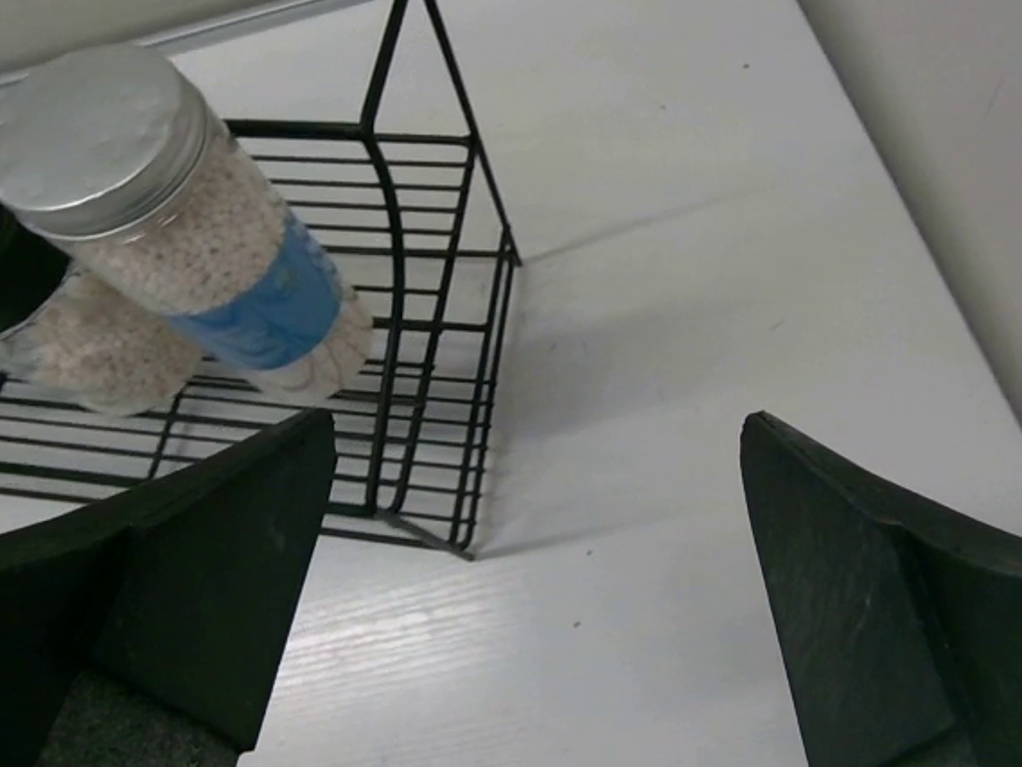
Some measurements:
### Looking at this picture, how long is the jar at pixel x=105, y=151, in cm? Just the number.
15.1

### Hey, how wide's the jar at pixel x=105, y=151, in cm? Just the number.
5.5

